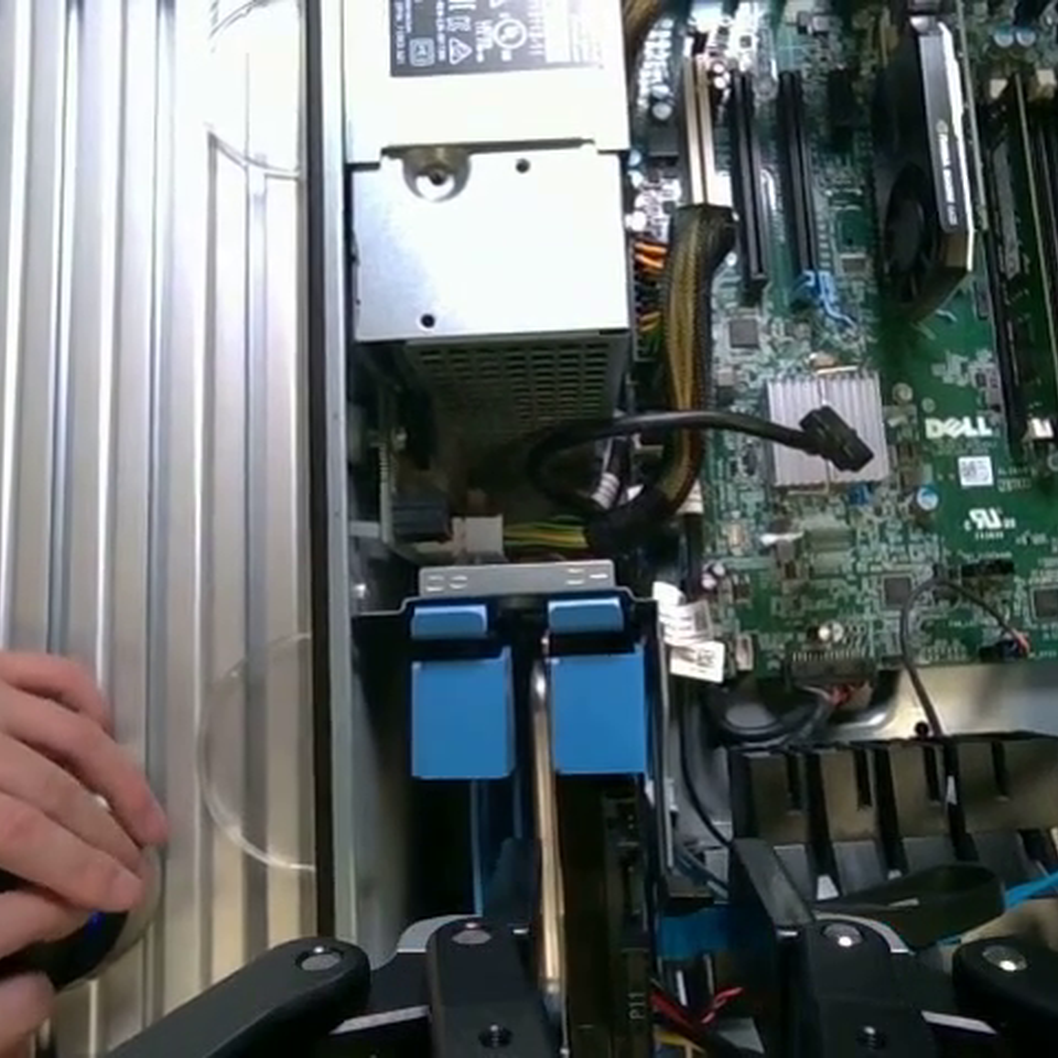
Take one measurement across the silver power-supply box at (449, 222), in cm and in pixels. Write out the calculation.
Physical span ≈ 6.2 cm
Edge pixels: (350, 224), (622, 221)
Span in the image = √((622 − 350)² + (224 − 221)²) = 272 px
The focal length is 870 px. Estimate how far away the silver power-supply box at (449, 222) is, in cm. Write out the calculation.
Depth = focal length × physical span ÷ span in the image = 870 × 6.2 ÷ 272 = 19.8 cm
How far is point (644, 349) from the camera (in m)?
0.32
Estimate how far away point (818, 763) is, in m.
0.25
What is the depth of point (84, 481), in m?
0.37
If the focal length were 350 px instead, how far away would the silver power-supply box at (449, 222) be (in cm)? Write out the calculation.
Depth = focal length × physical span ÷ span in the image = 350 × 6.2 ÷ 272 = 8.0 cm
